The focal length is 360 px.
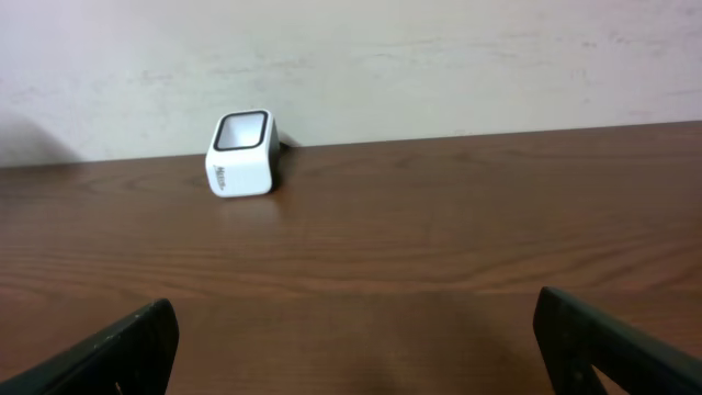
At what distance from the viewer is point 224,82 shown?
1.881ft

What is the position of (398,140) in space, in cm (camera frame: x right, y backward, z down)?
(8.6, -60.0, -9.3)

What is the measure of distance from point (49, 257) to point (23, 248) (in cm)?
5.8

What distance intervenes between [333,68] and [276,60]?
89mm

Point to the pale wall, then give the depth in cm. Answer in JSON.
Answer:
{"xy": [461, 55], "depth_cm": 52.1}

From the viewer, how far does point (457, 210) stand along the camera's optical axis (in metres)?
0.41

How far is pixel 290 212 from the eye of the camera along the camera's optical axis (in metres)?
0.45

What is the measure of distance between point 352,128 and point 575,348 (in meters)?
0.54

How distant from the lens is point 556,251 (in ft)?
1.10

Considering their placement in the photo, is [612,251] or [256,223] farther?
[256,223]

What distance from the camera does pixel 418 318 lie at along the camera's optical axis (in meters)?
0.29

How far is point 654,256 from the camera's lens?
31.9cm

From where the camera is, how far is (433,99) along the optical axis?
21.94 inches

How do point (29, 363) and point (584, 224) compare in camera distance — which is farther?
point (584, 224)

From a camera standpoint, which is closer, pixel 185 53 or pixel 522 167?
pixel 522 167

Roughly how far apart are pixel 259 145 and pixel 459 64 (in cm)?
31.6

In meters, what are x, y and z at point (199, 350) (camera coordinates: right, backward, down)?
(-0.121, -0.288, 0.126)

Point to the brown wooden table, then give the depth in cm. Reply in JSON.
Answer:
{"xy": [440, 241], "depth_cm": 36.7}

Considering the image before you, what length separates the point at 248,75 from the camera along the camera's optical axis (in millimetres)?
563

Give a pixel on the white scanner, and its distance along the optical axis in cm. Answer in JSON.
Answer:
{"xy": [240, 154], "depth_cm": 46.5}
